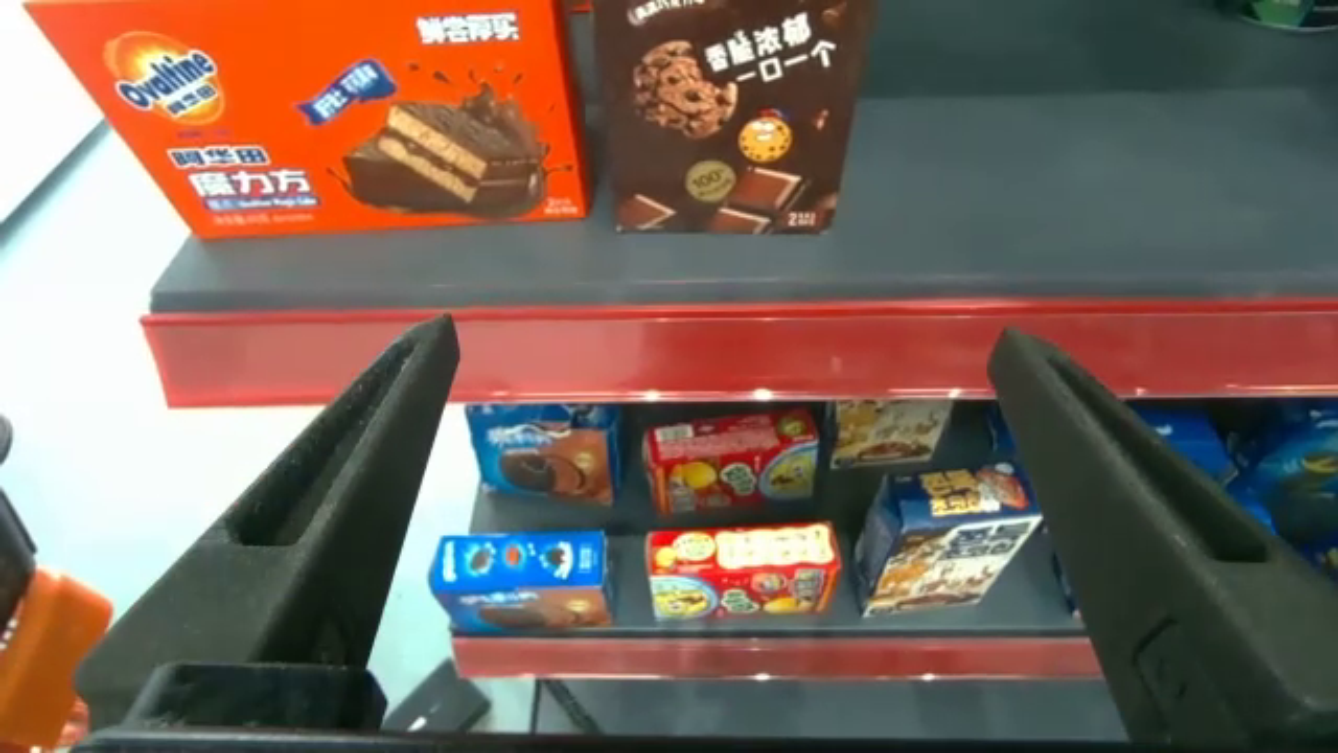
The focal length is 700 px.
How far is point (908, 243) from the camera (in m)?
0.27
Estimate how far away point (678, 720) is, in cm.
85.4
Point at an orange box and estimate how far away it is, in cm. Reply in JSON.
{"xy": [345, 105], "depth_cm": 23.8}
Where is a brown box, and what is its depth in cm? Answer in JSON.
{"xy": [732, 105], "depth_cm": 22.7}
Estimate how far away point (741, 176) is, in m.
0.25
